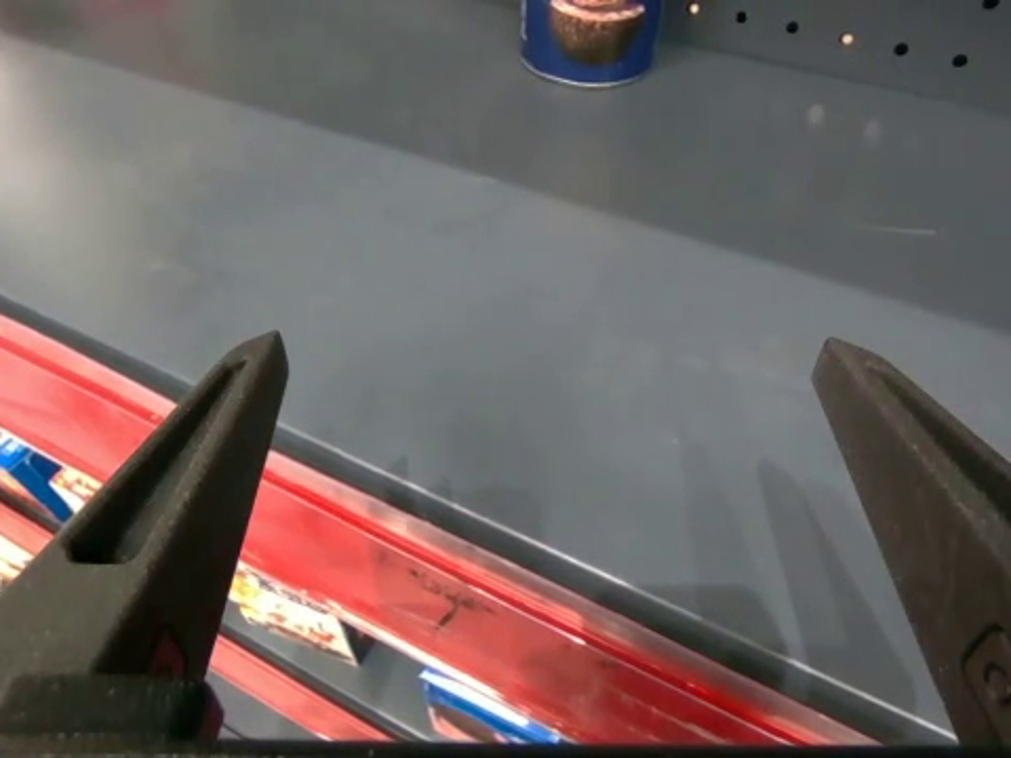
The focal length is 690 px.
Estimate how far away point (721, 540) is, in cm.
19.3
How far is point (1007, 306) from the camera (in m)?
0.251
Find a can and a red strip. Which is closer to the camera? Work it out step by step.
Can: pixel (586, 38), depth ≈ 34.0 cm
Red strip: pixel (578, 666), depth ≈ 18.5 cm
Comparison: 18.5 < 34.0
Closer: red strip
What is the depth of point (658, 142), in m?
0.310
